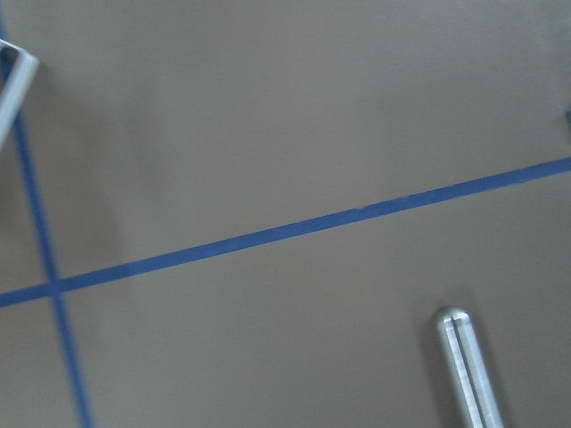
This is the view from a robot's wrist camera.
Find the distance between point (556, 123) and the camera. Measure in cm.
31.6
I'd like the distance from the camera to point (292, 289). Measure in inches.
12.6
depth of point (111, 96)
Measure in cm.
33.8
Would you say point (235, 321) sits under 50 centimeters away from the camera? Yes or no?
yes
